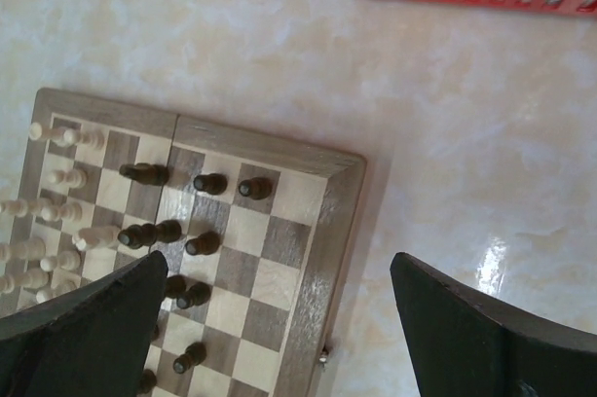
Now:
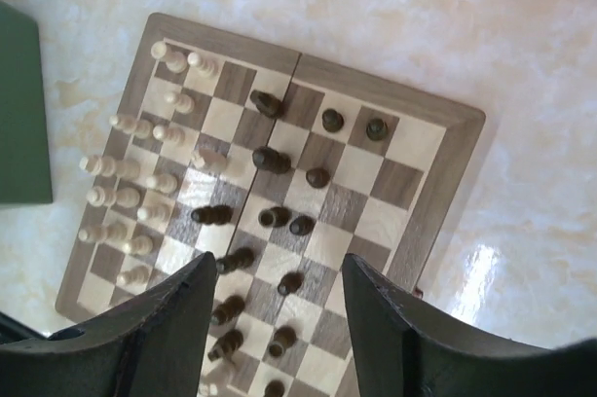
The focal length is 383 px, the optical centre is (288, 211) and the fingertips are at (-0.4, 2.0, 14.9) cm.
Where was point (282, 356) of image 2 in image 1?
out of view
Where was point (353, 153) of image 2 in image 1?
[239, 213]
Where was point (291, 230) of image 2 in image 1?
[189, 298]
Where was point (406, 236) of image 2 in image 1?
[302, 296]
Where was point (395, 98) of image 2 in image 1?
[273, 153]
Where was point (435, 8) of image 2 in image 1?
[312, 48]
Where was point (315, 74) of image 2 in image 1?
[193, 135]
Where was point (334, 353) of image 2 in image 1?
out of view
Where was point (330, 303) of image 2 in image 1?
[237, 371]
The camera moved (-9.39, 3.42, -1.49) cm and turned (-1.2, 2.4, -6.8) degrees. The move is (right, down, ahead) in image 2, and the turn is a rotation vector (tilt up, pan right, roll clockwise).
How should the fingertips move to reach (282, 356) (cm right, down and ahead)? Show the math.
In image 1: out of view, so can't triangulate
Depth by eye ≈ 29.9 cm
Right of the camera = (x − centre x) × depth ÷ focal length = (282 − 288) × 29.9 ÷ 383 = -0.5 cm
Down from the camera = (y − centre y) × depth ÷ focal length = (356 − 211) × 29.9 ÷ 383 = 11.3 cm
Offset = (right, down, depth) − fingertips = (-0.5, 11.3, 29.9) − (-0.4, 2.0, 14.9) = (-0.1, 9.3, 15.0) cm
Between the fingers? no
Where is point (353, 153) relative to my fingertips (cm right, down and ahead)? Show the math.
In image 1: (239, 213)
Lens distortion: small
Corrected for the turn = (239, 213) rotated by (1.2, -2.4, 6.8) degrees = (223, 198)
Parallax in x = 223 − 353 = -130 px
Pixels from centre = 223 − 288 = -65 px
Depth = (focal length × move right − pixels from centre × move ahead) ÷ parallax = (383 × (-9.39) − (-65) × (-1.49)) ÷ (-130) = (-3596.37 − 96.85) ÷ (-130) = -3693.22 ÷ (-130) = 28.4 cm
Right of the camera = (x − centre x) × depth ÷ focal length = (353 − 288) × 28.4 ÷ 383 = 4.8 cm
Down from the camera = (y − centre y) × depth ÷ focal length = (153 − 211) × 28.4 ÷ 383 = -4.3 cm
Offset = (right, down, depth) − fingertips = (4.8, -4.3, 28.4) − (-0.4, 2.0, 14.9) = (5.2, -6.3, 13.5) cm
Between the fingers? no
